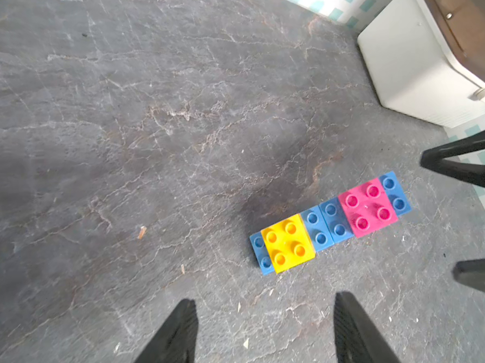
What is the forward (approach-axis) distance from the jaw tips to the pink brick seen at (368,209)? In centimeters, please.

10.2 cm

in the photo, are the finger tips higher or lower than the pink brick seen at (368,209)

lower

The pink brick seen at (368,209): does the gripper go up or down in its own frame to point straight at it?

down

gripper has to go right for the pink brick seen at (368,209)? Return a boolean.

true

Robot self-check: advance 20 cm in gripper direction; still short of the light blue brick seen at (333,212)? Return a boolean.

false

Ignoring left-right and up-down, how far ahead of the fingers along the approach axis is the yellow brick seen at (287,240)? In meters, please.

0.102 m

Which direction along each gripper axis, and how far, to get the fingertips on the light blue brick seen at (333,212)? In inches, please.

2.2 in right, 1.7 in down and 4.4 in forward

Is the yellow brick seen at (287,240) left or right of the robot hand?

right

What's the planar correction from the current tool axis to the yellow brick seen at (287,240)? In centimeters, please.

2.0 cm right and 6.0 cm down

